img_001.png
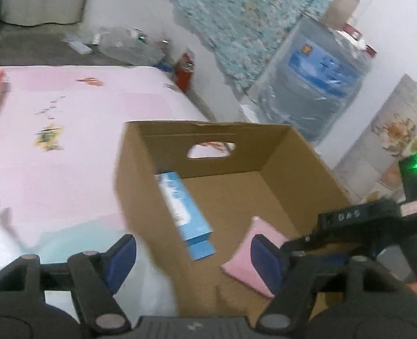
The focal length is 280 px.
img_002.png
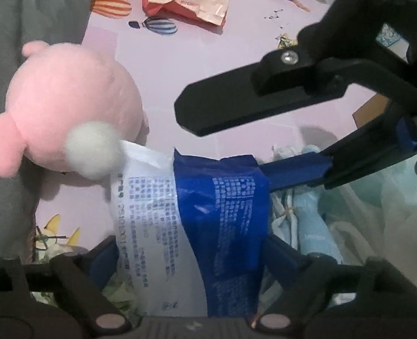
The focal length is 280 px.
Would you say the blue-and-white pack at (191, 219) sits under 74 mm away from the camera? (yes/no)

no

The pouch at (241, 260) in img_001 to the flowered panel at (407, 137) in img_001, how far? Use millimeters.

Roughly 543 mm.

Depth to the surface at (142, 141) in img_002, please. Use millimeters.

I'd say 227 mm.

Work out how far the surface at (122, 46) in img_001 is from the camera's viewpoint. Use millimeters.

That's 1601 mm.

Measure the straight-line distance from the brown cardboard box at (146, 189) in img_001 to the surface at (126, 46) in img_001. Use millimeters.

That's roughly 1629 mm.

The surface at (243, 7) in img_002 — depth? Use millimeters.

397 mm, roughly.

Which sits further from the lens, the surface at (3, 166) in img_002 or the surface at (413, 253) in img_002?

the surface at (413, 253) in img_002

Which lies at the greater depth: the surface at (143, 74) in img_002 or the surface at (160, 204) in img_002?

That's the surface at (143, 74) in img_002.

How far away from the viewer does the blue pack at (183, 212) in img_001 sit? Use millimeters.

I'd estimate 361 mm.

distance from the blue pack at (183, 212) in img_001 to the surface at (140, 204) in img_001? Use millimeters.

I'd say 86 mm.

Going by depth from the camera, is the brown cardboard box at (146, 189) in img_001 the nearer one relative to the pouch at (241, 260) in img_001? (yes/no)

yes

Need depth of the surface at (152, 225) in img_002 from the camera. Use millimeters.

129 mm or so.

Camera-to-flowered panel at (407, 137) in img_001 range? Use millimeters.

Somewhere near 569 mm.

